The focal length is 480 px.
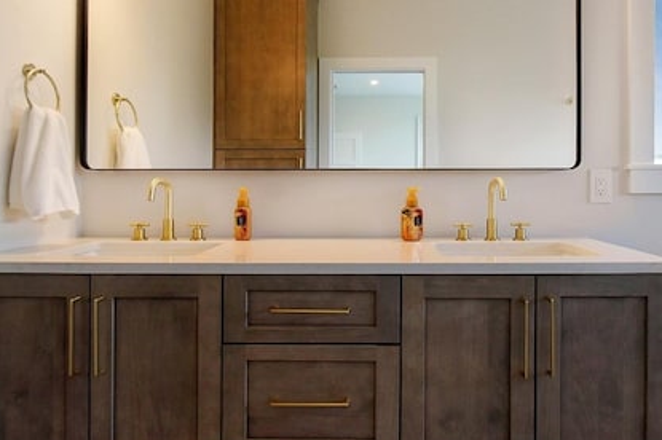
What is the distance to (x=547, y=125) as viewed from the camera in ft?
5.25

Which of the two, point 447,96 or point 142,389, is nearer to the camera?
point 142,389

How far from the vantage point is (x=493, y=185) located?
1554mm

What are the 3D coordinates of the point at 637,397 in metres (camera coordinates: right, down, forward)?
(0.76, 0.43, 1.17)

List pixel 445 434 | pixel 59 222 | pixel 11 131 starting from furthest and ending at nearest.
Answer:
pixel 59 222, pixel 11 131, pixel 445 434

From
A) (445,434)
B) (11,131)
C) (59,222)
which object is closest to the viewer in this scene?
(445,434)

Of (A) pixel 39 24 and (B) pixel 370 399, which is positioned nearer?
(B) pixel 370 399

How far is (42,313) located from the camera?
1.23m

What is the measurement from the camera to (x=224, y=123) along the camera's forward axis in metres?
1.67

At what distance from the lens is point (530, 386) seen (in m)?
1.17

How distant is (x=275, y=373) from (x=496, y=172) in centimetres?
100

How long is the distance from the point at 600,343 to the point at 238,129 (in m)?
1.27

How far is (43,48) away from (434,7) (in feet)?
4.19

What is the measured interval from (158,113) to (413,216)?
3.20 feet

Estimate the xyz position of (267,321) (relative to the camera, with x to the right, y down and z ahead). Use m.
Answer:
(-0.15, 0.24, 1.20)

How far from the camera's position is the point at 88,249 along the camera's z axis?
61.8 inches

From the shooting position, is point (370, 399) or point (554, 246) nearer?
point (370, 399)

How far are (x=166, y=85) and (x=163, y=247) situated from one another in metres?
0.58

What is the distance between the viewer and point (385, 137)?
1.64m

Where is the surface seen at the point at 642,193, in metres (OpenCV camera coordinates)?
(1.09, -0.09, 1.62)

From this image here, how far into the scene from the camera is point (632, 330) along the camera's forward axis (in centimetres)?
116

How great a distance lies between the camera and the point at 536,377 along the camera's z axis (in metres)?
1.17

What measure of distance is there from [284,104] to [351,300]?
782mm
